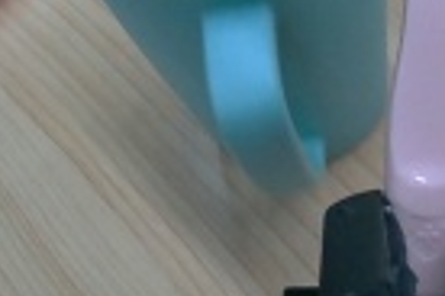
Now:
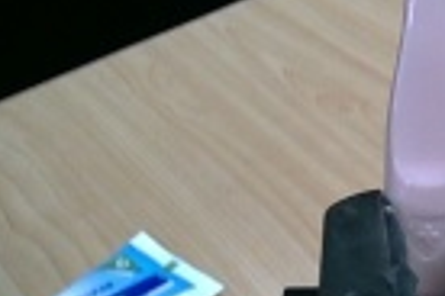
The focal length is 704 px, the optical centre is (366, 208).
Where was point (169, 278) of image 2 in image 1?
out of view
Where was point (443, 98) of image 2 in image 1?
moved
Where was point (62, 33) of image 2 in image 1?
out of view
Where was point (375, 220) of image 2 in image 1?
on the gripper
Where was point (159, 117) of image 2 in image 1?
out of view
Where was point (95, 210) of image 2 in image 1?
out of view
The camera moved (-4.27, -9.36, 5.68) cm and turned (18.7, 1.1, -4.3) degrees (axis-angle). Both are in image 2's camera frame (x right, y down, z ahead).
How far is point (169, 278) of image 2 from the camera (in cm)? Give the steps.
Match in image 1: out of view, so can't triangulate
Depth by eye ≈ 31.7 cm
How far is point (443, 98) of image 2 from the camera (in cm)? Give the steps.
Match in image 1: it moved, so can't triangulate
Depth by eye ≈ 9.1 cm
